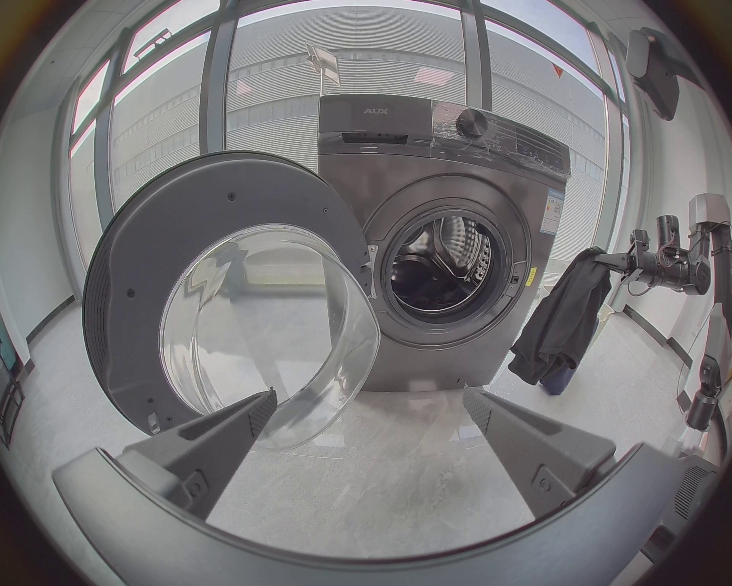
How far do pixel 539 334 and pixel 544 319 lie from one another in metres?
0.033

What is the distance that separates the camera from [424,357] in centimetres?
57.6

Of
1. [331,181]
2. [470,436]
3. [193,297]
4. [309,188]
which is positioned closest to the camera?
[193,297]

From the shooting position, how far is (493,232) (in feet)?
1.265

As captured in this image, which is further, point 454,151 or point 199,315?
point 454,151

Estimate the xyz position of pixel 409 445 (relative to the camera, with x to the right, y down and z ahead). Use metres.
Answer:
(0.134, 0.462, 0.496)

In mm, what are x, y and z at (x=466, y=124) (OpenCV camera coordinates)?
(187, -310, 269)

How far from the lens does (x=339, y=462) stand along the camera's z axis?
1.476ft

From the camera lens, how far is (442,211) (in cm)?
37.2

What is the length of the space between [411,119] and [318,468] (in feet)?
2.779

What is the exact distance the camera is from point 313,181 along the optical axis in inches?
9.00

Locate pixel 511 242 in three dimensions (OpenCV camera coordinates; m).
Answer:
(0.350, -0.120, 0.401)

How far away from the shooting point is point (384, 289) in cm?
46.7

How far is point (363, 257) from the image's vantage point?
36.6 centimetres

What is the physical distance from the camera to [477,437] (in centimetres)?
49.3

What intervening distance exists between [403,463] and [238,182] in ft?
2.303

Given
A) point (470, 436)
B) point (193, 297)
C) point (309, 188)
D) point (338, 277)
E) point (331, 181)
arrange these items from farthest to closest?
point (470, 436) → point (331, 181) → point (338, 277) → point (309, 188) → point (193, 297)

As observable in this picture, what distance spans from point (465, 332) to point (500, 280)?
182mm

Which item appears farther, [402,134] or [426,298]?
[426,298]

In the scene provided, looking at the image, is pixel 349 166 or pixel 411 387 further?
pixel 411 387

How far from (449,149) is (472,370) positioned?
0.658 meters

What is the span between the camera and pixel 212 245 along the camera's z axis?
0.160 m

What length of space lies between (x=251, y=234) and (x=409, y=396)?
2.300 feet
